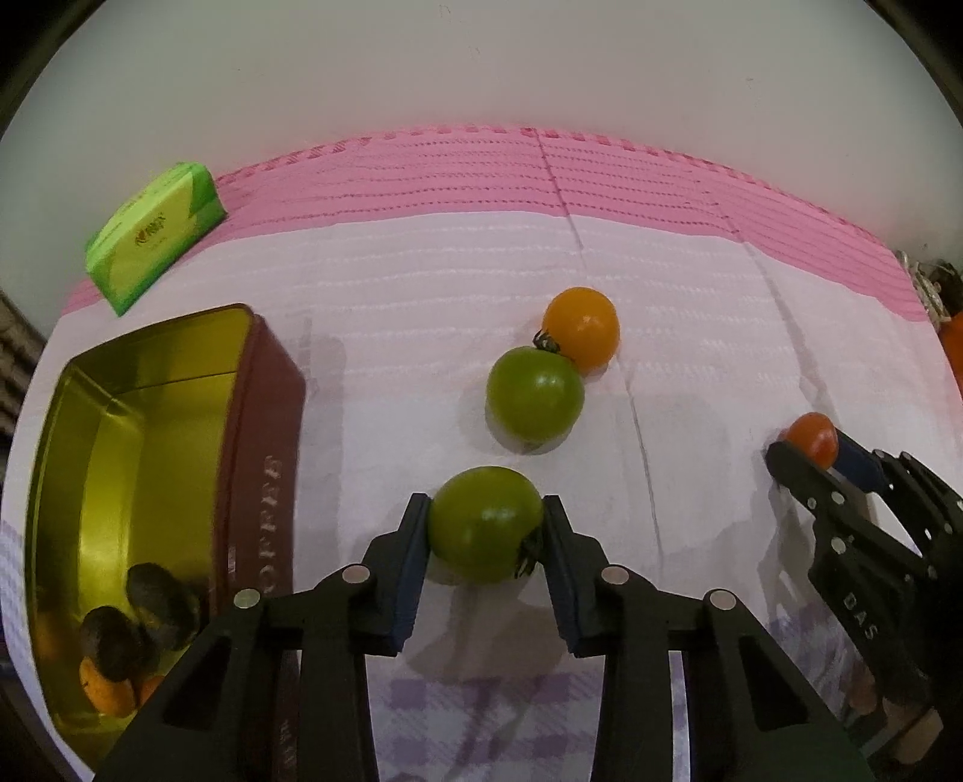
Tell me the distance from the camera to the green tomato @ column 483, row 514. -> 9.8 cm.
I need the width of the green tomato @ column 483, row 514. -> 2.9 cm.
